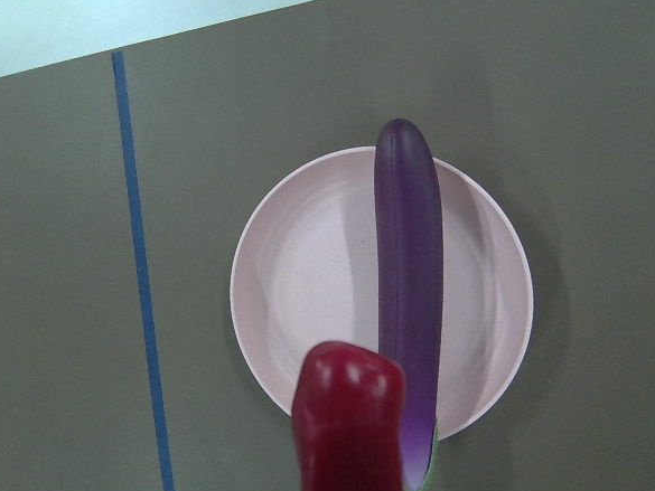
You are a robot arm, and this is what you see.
The 3D distance between the point at [601, 339] and the point at [69, 320] comes to 40.6 centimeters.
From the lens, the point at [318, 120] is about 37.5 centimeters away.
The distance separating the point at [318, 120] and the point at [451, 188] is roughly 10.9 centimeters.
The point at [601, 339] has a depth from the camera of 33.6 centimeters.
